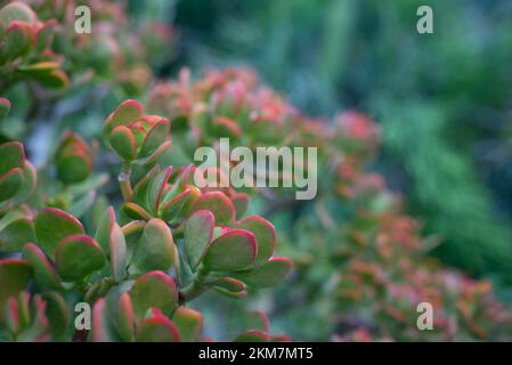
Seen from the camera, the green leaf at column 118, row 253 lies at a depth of 467 mm.
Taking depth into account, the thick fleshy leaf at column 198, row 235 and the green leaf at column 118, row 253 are 49 mm apart.
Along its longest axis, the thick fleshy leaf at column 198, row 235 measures 35 mm.
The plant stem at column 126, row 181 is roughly 7 mm across.
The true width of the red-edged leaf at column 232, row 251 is 23 mm.
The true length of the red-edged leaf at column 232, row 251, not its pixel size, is 34 mm.
